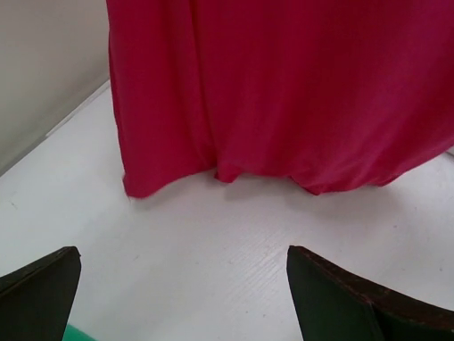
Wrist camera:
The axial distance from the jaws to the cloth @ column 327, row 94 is 17.2 cm.
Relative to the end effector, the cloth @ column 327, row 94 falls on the right.
